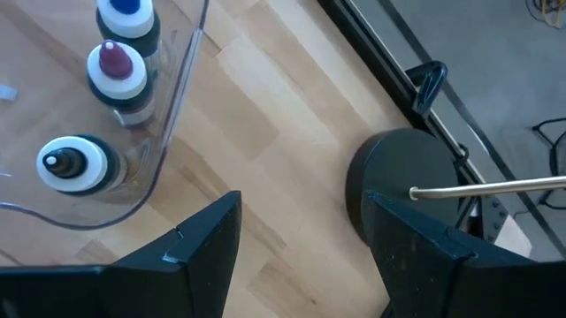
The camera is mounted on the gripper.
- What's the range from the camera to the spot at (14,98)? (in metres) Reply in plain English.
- Seen from the camera, the spot at (14,98) lies at a depth of 0.209 m.
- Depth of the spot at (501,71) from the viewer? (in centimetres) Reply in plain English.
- The estimated depth of the spot at (501,71) from the camera is 194.4 cm.
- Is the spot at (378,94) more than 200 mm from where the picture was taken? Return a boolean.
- True
